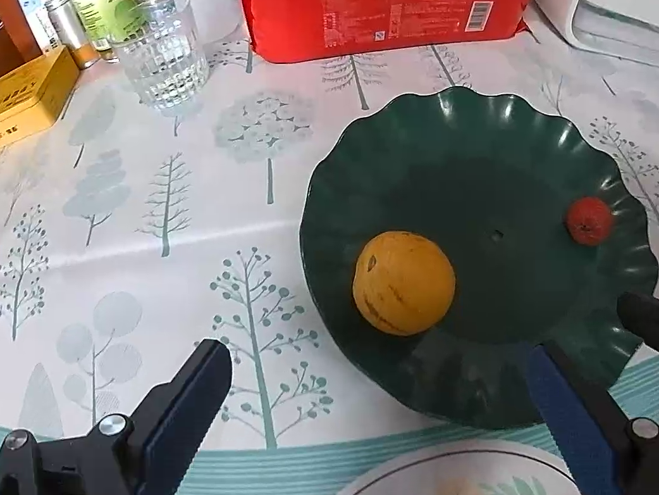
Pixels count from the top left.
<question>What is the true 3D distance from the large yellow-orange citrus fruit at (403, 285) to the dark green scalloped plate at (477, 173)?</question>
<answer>~12.6 cm</answer>
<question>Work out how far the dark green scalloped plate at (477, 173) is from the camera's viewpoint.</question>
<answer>Looks like 27.1 cm.</answer>
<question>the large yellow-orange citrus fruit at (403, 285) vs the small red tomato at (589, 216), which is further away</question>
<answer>It's the small red tomato.</answer>
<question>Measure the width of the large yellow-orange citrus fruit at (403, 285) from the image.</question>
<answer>Best guess: 5.1 cm.</answer>
